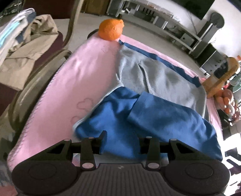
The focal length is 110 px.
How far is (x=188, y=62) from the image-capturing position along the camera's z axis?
64.86 inches

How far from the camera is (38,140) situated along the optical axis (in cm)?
16.0

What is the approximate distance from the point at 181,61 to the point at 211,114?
1.49 meters

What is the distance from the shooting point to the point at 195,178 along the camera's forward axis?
1.63 inches

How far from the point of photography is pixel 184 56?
1.76 meters

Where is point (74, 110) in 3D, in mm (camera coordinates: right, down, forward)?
(-97, 8, 215)

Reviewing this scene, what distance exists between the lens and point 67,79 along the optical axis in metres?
0.24

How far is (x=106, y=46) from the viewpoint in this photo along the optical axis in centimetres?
36.7

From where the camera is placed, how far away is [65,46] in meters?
0.30

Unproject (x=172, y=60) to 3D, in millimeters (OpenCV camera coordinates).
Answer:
(251, -227, 485)

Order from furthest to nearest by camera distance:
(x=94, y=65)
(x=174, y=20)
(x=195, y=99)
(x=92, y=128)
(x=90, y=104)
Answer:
(x=174, y=20) → (x=195, y=99) → (x=94, y=65) → (x=90, y=104) → (x=92, y=128)

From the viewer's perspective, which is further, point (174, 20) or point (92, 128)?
point (174, 20)

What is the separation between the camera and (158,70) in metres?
0.36

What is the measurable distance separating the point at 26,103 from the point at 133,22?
90.45 inches

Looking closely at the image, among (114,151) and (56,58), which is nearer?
(114,151)

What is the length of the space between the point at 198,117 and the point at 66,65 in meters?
0.39

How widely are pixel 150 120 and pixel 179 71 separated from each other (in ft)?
1.10

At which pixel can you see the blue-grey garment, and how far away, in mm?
(150, 111), 233 mm
